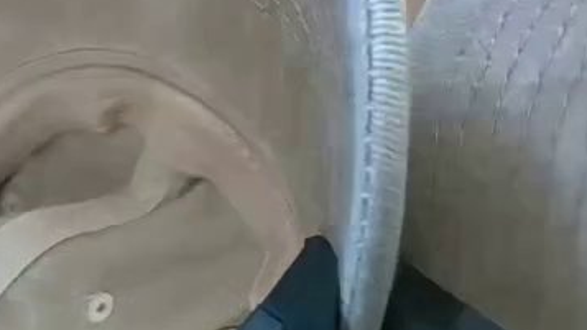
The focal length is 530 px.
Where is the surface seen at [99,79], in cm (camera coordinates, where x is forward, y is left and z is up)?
(17.1, 6.1, 2.7)

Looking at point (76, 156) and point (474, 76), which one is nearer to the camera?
point (474, 76)

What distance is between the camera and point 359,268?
7.7cm

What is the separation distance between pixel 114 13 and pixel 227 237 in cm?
7.5

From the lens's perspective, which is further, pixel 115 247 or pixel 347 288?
pixel 115 247

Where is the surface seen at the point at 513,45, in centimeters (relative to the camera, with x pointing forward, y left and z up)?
(10.3, -4.3, 2.3)

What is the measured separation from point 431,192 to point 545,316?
0.035m

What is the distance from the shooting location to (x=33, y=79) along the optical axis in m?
0.173

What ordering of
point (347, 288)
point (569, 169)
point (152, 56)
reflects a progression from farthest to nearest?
point (152, 56) → point (569, 169) → point (347, 288)

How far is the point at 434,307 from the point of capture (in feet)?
0.242

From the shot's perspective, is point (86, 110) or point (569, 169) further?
point (86, 110)

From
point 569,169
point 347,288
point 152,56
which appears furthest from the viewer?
point 152,56

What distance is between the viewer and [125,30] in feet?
0.532

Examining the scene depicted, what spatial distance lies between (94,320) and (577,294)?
0.457ft

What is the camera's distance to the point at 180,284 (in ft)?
0.552

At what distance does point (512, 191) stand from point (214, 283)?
3.73 inches

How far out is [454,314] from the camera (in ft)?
0.234

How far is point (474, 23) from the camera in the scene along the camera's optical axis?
0.104 m

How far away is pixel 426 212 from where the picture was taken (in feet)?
0.379

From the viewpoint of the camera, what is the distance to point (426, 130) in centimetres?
11.3

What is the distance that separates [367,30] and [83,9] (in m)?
0.116

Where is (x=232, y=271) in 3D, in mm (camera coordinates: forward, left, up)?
(165, 19, -33)
